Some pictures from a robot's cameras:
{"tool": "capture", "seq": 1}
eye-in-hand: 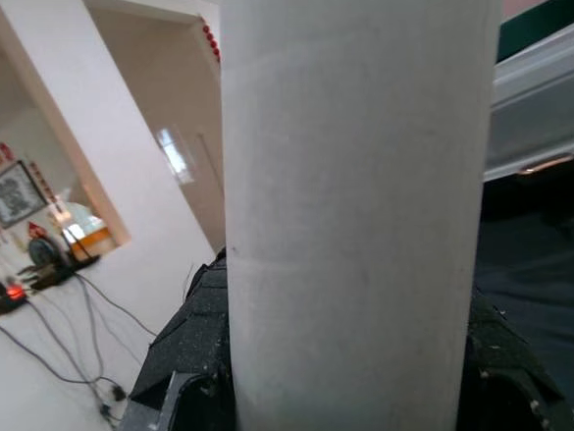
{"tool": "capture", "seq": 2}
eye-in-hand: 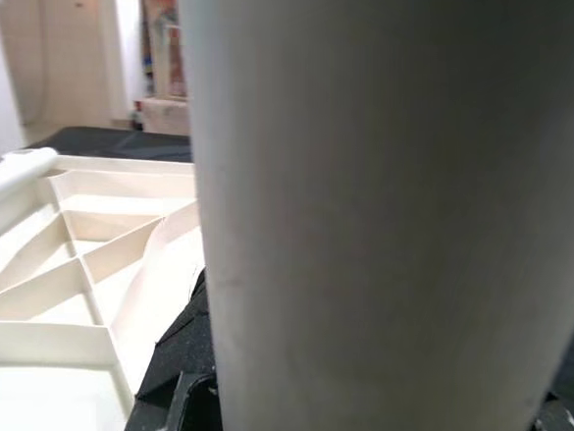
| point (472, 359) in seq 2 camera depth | 2 inches |
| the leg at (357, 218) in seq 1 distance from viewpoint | 2 inches |
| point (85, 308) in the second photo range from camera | 10 inches |
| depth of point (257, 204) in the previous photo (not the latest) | 2 inches |
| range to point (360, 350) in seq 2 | 2 inches |
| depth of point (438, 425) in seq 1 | 2 inches |
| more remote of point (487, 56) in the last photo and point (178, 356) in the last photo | point (178, 356) in the last photo |
